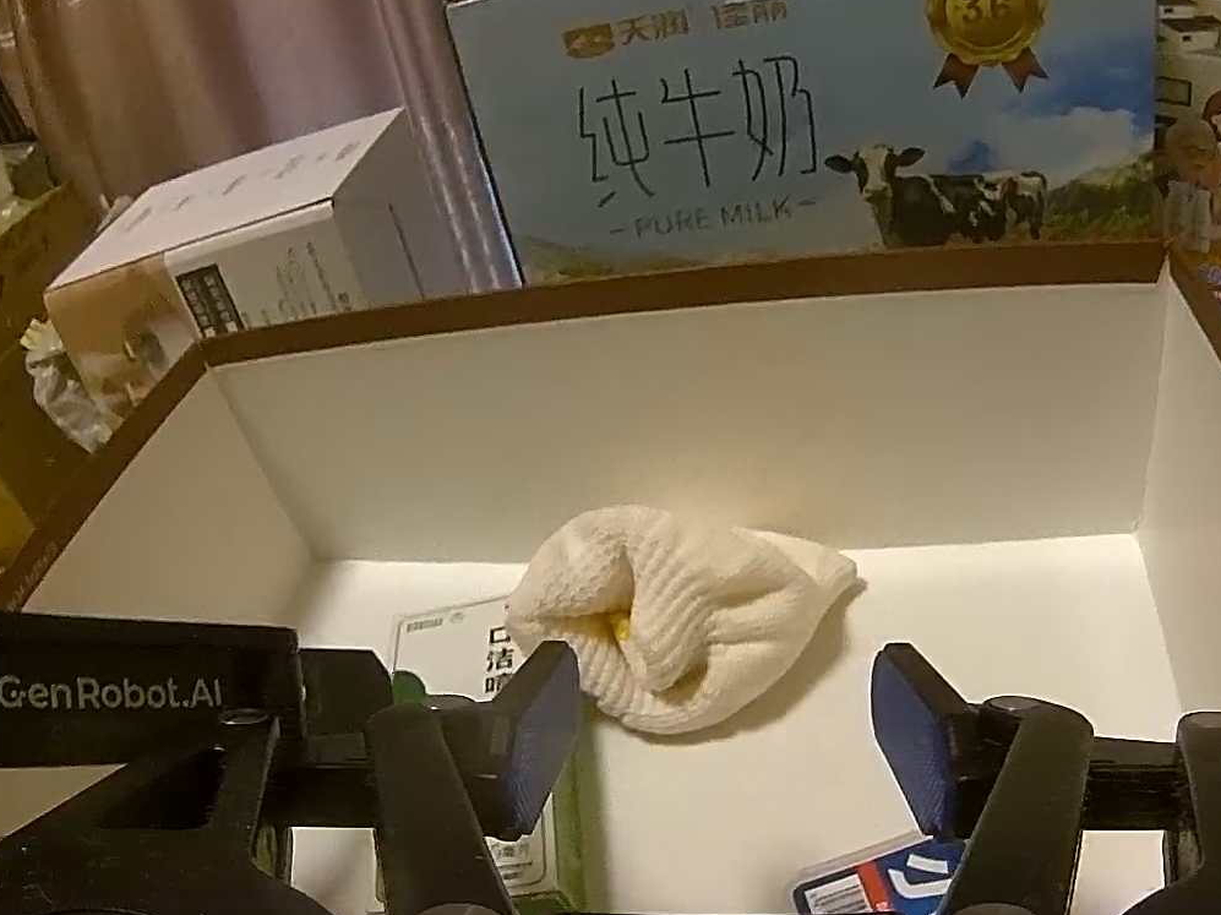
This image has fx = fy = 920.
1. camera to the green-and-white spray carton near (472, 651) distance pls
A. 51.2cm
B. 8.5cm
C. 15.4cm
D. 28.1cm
D. 28.1cm
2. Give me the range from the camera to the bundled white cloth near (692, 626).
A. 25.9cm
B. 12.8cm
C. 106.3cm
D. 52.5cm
A. 25.9cm
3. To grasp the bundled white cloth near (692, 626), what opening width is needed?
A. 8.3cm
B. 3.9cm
A. 8.3cm
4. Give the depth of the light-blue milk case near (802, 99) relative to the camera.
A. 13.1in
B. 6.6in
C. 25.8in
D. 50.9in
A. 13.1in
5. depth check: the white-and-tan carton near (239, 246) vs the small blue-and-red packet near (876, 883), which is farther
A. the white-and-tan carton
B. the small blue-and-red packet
A. the white-and-tan carton
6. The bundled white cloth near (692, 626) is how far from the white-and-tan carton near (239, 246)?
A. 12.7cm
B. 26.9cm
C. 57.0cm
B. 26.9cm
